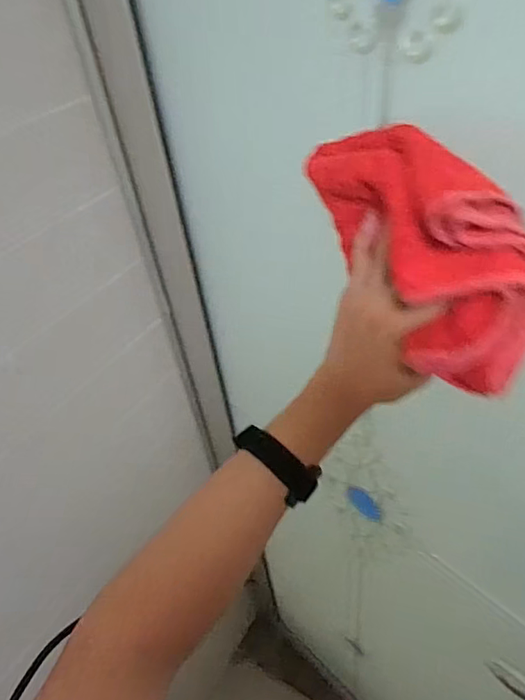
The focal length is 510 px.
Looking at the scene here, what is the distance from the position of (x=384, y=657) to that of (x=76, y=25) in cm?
138.5

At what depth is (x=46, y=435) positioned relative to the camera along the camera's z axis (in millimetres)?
659

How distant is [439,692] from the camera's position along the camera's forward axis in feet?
3.685

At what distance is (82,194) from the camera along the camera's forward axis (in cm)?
61.3

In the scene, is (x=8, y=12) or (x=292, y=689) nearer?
(x=8, y=12)

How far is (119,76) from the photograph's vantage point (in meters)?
0.547

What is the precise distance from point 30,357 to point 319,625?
3.771ft

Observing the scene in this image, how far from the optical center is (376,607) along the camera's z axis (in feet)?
4.198

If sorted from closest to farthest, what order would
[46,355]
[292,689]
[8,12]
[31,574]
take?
[8,12], [46,355], [31,574], [292,689]

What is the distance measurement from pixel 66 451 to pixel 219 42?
51.7 centimetres

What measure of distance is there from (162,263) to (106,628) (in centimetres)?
51.7

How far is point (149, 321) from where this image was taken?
0.759 m

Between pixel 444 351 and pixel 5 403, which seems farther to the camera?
pixel 5 403

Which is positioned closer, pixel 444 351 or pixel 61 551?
pixel 444 351

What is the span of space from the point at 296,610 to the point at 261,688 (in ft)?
0.735

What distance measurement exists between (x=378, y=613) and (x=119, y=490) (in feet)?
2.802

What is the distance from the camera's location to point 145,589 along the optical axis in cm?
33.0

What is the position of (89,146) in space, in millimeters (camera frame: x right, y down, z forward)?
(-190, -223, 604)

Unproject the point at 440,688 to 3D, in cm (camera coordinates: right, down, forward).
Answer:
(42.0, 80.1, 112.5)

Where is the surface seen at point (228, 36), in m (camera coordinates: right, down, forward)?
(-0.031, -0.304, 0.526)

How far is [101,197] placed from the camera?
0.639 meters

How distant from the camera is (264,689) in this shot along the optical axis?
1361 mm

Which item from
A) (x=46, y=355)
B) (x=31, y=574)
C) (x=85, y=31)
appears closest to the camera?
(x=85, y=31)
